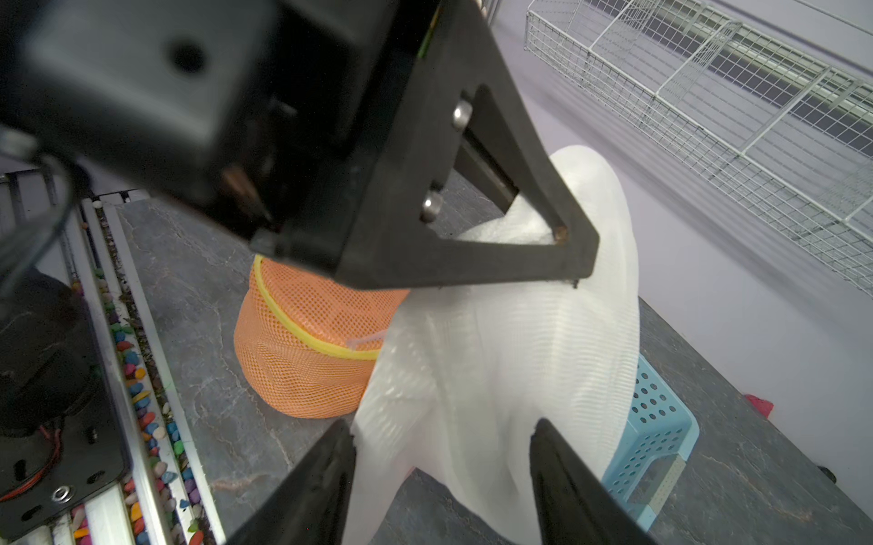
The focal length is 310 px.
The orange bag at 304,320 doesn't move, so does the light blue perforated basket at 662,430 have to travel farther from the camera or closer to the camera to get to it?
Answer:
closer
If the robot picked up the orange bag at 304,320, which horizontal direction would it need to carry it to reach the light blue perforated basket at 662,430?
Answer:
right
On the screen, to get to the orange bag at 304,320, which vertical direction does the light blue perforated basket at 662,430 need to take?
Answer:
up
